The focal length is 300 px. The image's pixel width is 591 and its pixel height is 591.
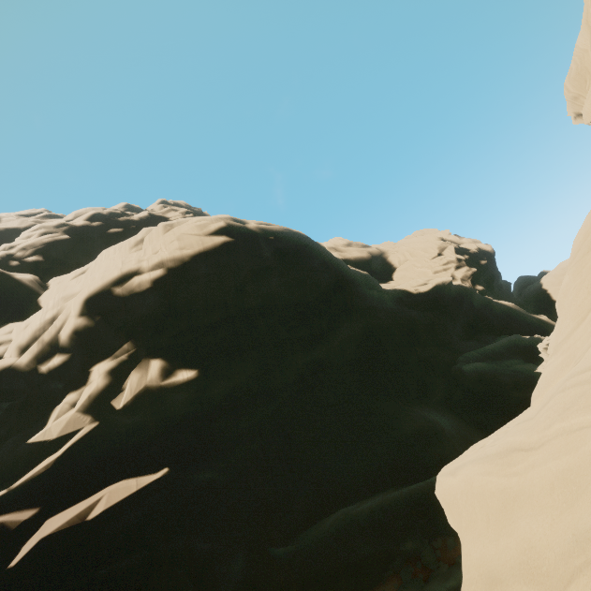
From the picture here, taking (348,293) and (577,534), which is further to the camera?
(348,293)

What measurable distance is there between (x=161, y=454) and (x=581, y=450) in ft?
72.3

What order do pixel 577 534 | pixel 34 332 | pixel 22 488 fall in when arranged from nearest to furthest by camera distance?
pixel 577 534
pixel 22 488
pixel 34 332

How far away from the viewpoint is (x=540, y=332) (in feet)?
147

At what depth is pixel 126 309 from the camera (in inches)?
956

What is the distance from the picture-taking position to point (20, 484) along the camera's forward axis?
56.3 ft

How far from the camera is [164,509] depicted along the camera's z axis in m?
18.7

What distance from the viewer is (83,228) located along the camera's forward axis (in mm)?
45350

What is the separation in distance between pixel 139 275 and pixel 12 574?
1833 centimetres

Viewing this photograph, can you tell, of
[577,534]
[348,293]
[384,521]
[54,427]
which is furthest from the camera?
[348,293]

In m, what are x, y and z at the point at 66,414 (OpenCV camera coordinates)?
(-15.75, 8.16, 20.59)

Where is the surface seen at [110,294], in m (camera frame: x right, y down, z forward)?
(-14.98, -0.08, 24.24)

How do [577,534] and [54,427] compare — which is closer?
[577,534]

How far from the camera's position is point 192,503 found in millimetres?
19414

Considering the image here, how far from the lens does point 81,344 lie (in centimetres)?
2330

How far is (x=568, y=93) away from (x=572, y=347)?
3335 cm

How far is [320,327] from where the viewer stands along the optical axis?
30054mm

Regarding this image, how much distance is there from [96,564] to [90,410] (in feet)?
28.3

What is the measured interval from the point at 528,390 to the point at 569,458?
85.7 ft

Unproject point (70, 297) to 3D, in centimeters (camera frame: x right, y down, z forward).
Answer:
(-1917, 16, 2559)

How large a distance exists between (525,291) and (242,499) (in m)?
67.7

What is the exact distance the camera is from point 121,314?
24131 millimetres

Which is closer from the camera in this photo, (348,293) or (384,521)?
(384,521)
